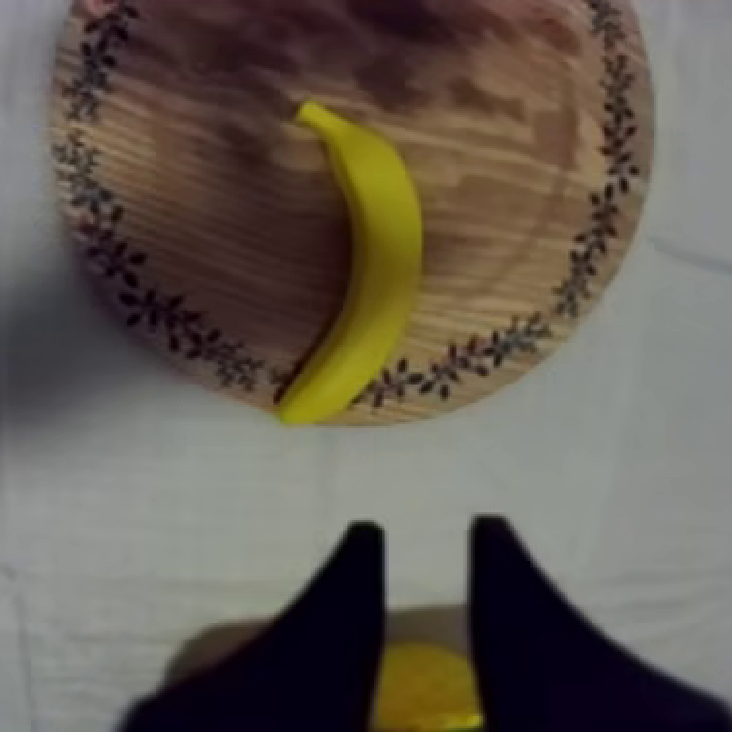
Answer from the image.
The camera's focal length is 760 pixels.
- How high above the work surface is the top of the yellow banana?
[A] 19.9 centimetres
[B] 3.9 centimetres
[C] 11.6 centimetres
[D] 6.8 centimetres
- B
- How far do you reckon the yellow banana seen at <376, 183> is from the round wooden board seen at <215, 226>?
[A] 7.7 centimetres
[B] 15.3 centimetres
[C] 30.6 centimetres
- A
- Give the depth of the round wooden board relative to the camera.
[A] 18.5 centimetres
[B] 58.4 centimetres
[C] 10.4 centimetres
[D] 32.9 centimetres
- D
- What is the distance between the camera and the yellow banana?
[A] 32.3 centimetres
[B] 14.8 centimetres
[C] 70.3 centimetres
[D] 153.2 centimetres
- A
